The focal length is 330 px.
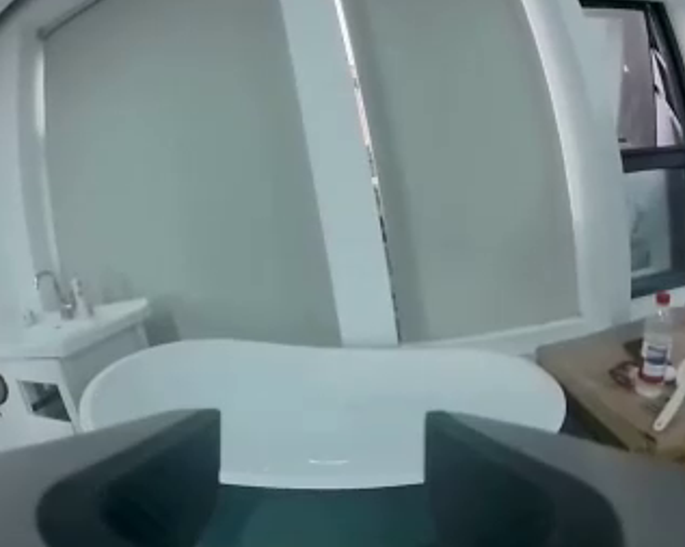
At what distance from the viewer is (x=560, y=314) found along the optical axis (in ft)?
4.22

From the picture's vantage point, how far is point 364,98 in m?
1.21

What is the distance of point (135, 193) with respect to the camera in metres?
1.36

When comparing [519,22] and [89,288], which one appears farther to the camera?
[89,288]

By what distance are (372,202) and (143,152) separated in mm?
1108

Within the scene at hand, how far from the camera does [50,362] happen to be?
821 mm

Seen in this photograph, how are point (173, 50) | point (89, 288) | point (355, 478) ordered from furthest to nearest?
point (89, 288) → point (173, 50) → point (355, 478)

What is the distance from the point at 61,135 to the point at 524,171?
233.0cm

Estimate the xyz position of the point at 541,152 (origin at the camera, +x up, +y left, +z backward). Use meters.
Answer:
(0.477, -0.813, -1.180)

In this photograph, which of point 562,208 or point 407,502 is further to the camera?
point 562,208

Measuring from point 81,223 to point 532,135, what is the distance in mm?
2200

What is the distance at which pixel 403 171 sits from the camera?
1.25 m

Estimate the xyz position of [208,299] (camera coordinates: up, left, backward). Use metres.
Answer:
(-0.122, 0.601, -1.399)

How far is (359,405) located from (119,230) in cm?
137.0

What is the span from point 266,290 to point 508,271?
1007 millimetres

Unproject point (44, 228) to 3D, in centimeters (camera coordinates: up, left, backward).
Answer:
(23.3, 165.7, -139.5)

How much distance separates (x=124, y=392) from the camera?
85.2 cm

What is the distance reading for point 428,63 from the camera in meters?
1.16

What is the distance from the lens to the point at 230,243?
1.35 meters

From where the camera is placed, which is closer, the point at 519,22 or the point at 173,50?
the point at 519,22

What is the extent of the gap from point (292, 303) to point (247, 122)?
31.27 inches

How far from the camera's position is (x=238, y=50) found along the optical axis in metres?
1.20

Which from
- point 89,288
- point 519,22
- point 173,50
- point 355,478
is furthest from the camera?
point 89,288
